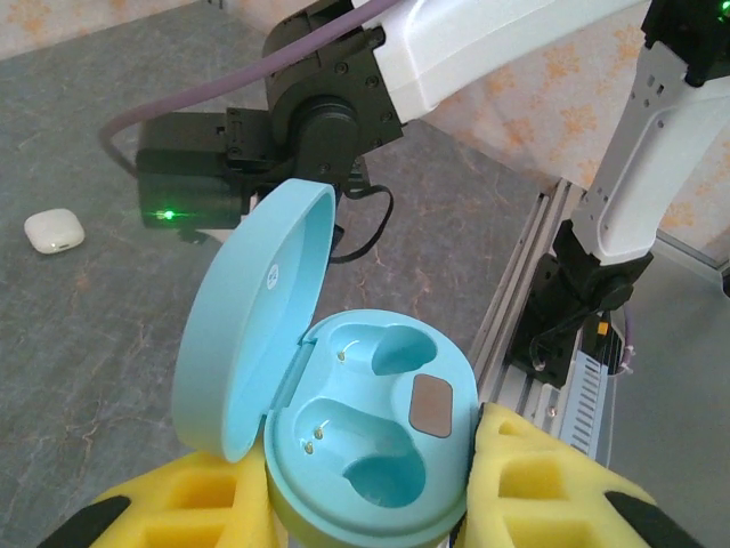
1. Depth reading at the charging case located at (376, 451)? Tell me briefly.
Roughly 8.2 centimeters.
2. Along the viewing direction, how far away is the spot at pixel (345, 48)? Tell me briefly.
21.7 centimeters.
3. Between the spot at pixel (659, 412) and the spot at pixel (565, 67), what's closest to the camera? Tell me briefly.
The spot at pixel (659, 412), it seems.
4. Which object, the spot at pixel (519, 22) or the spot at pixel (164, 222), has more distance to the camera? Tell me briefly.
My answer is the spot at pixel (164, 222).
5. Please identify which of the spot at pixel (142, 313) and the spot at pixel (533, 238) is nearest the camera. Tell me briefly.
The spot at pixel (142, 313) is closer to the camera.
